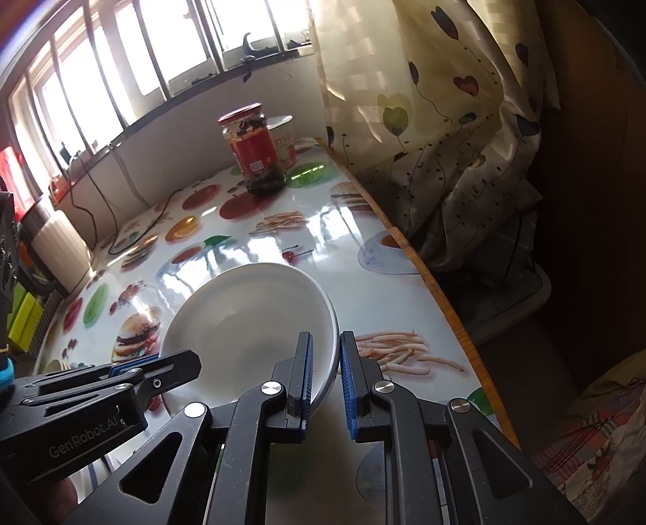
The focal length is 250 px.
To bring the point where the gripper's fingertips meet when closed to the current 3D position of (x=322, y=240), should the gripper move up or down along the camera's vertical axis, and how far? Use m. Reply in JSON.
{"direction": "up", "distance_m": 0.071}

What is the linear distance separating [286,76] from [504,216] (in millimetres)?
546

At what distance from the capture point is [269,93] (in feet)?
1.43

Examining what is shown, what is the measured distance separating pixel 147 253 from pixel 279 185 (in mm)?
256

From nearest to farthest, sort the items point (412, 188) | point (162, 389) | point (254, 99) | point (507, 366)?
point (162, 389), point (412, 188), point (254, 99), point (507, 366)

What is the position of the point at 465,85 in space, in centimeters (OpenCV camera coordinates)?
(26.6, -35.1, 30.1)

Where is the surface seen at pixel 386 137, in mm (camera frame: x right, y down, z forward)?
(109, -231, 365)

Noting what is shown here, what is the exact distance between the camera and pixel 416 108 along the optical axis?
31.2cm

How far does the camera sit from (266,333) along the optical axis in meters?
0.16

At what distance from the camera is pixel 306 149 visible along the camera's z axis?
45.8 cm

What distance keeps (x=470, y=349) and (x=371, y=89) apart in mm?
398

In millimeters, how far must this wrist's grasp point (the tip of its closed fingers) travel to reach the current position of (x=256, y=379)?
62

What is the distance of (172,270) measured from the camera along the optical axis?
0.29 meters

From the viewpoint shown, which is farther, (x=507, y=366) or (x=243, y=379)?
(x=507, y=366)

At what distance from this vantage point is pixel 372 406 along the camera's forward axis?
0.07m

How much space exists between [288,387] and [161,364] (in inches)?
3.16

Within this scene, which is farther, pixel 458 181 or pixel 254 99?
pixel 254 99

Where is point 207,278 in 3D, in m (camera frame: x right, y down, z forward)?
(-0.129, 0.005, 0.257)

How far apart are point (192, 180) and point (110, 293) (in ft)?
1.15

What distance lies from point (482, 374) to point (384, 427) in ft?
0.35

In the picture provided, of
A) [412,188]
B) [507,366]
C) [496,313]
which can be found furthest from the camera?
[507,366]

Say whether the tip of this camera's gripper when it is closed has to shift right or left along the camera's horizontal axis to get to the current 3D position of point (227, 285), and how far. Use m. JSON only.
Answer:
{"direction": "left", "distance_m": 0.064}

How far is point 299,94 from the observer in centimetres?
45.0

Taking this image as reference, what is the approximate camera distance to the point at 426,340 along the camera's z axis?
15.5 centimetres

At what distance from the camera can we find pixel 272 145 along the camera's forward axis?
1.033 ft

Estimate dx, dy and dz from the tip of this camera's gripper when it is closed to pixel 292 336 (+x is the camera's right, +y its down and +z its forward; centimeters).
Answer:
(-2.0, 0.2, 2.1)

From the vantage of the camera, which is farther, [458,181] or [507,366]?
[507,366]
